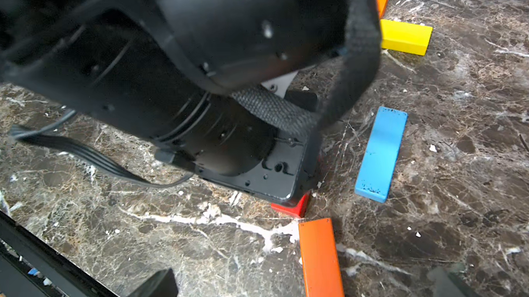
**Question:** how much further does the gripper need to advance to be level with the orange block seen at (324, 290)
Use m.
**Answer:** Still 0.069 meters.

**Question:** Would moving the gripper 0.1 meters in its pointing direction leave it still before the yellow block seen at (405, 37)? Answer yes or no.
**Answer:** Yes

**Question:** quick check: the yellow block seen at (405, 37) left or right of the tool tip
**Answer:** Right, no doubt.

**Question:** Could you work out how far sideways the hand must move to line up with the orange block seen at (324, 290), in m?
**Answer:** Approximately 0.017 meters right.

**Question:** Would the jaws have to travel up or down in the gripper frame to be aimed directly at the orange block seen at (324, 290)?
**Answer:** For pointing at the orange block seen at (324, 290), the required vertical shift in the end effector's frame is down.

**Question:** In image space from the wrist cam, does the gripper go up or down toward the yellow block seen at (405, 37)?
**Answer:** Shift up, then it points at the yellow block seen at (405, 37).

